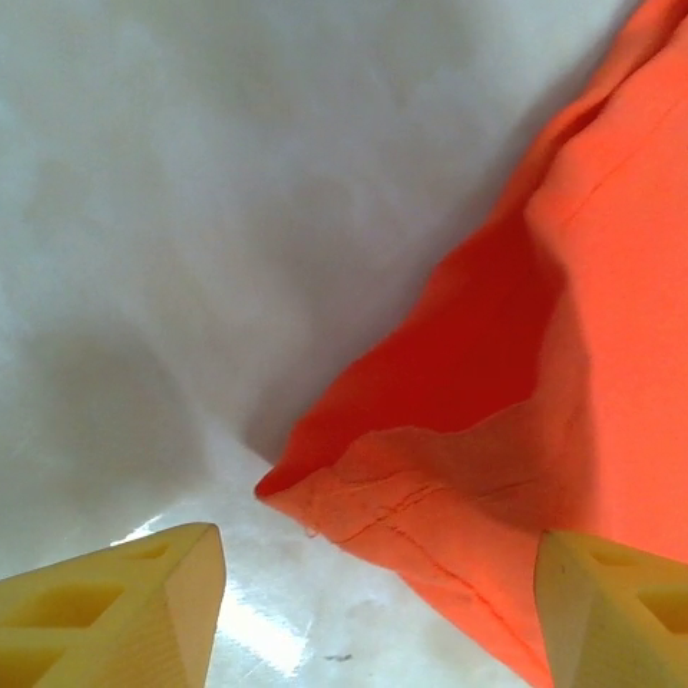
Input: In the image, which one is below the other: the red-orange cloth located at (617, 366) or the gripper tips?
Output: In the image, the gripper tips are below the red-orange cloth located at (617, 366).
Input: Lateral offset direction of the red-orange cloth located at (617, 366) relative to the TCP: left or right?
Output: I'd say right.
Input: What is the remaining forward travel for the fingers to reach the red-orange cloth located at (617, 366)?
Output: 5.5 centimetres ahead.
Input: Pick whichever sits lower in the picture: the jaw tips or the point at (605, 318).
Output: In the picture, the jaw tips appear lower than the point at (605, 318).
